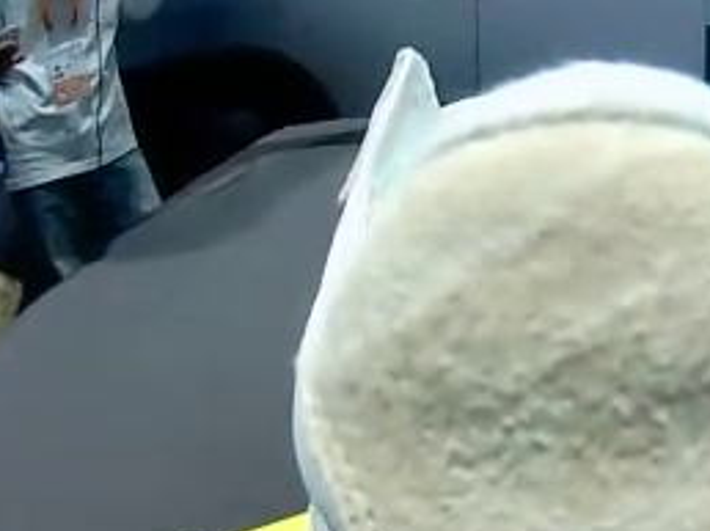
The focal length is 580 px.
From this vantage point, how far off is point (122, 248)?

Somewhere near 473 millimeters.

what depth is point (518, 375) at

Close to 47 millimeters.

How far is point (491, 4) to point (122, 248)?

Roughly 2235 millimeters in a straight line.

